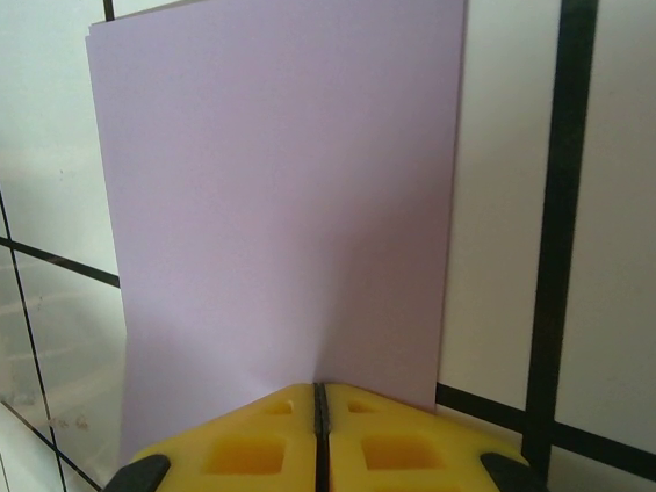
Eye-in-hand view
Please tell me the depth of the spot at (470, 334) as seen from the camera. Tell me briefly.
Answer:
In this image, the depth of the spot at (470, 334) is roughly 7.1 centimetres.
Estimate the camera's range to the spot at (211, 257). Tell me briefly.
Answer:
The spot at (211, 257) is at a depth of 10.5 centimetres.
Between the spot at (57, 86) and the spot at (238, 335), what's the distance? Tell me briefly.
Answer:
From the spot at (57, 86) to the spot at (238, 335) it is 9.1 centimetres.
